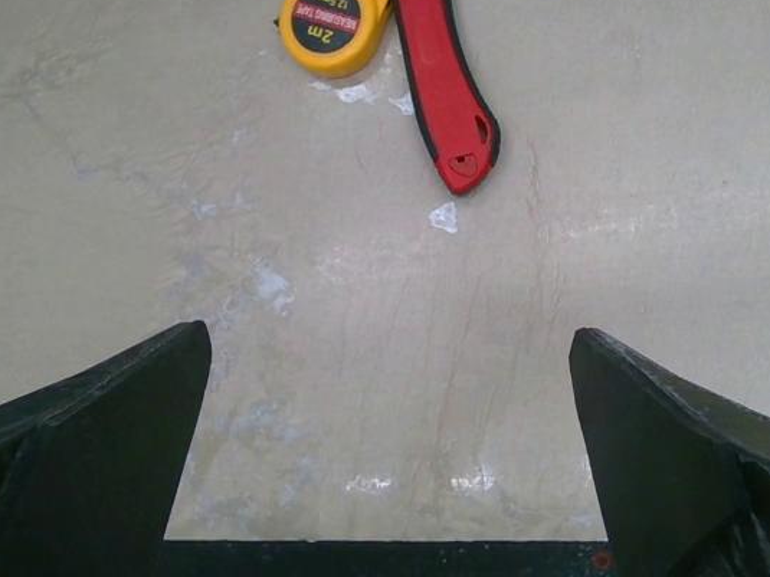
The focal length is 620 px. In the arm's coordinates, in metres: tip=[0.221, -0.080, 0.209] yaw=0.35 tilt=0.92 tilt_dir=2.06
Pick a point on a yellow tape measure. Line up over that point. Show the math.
Yellow tape measure: pixel (337, 7)
Going straight down, the gripper lands at: (469, 304)
Error right in the picture ≈ -0.070 m
Error up in the picture ≈ 0.163 m
Picture right, in the arm's axes = (cos(yaw), sin(yaw)) = (cos(0.35), sin(0.35)) = (0.939, 0.343)
Picture up, in the arm's axes = (-sin(yaw), cos(yaw)) = (-0.343, 0.939)
Move = error right · picture right + error up · picture up = -0.070 · (0.939, 0.343) + 0.163 · (-0.343, 0.939) = (-0.122, 0.129) m
Target = tip + move = (0.221, -0.080) + (-0.122, 0.129) = (0.099, 0.049) m
Length of the move = √((-0.122)² + 0.129²) = 0.178 m
Lined up before the move (within 0.02 m)? 0.178 ≥ 0.02, so no
